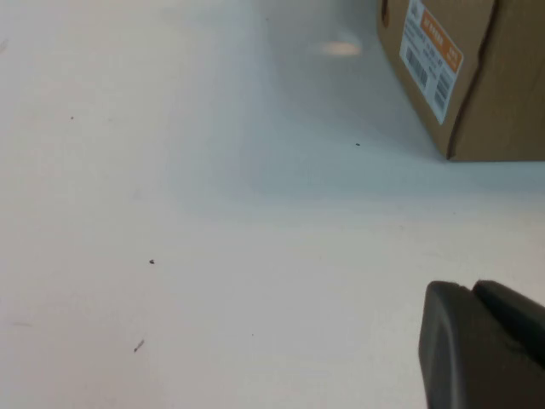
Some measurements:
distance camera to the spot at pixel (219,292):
26 centimetres
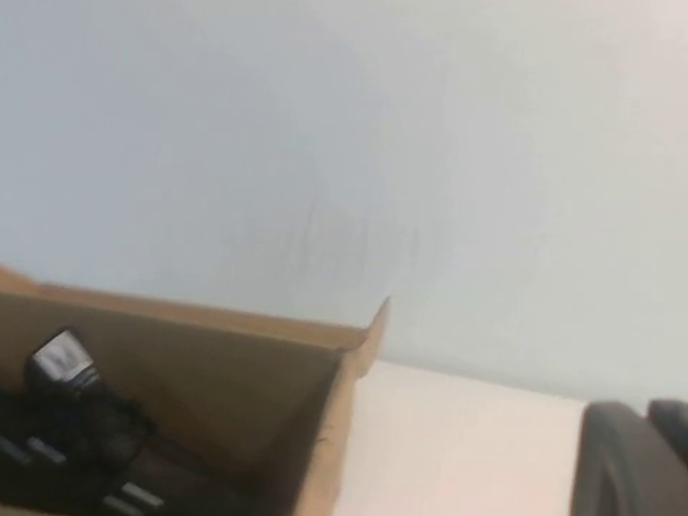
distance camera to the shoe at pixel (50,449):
52 centimetres
